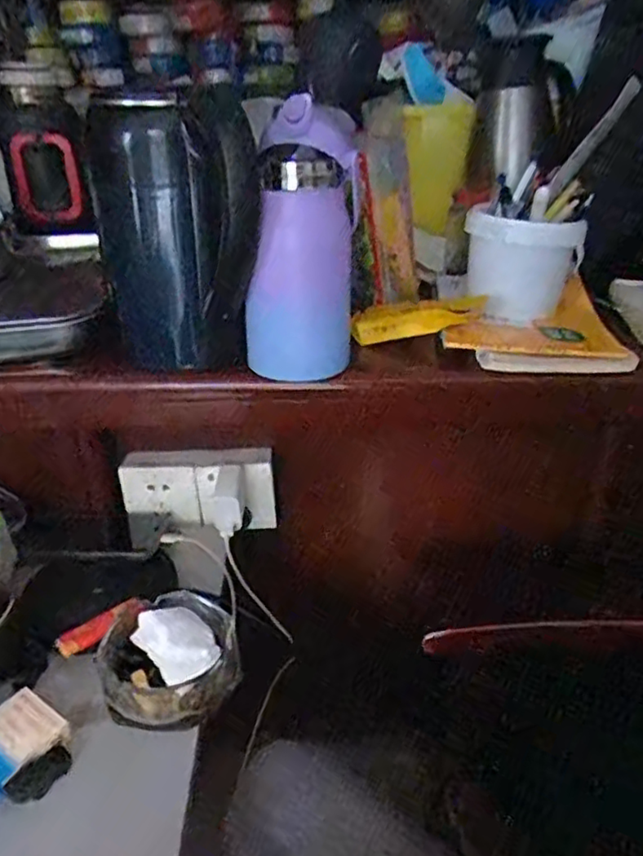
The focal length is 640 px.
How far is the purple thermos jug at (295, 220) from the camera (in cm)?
57.8
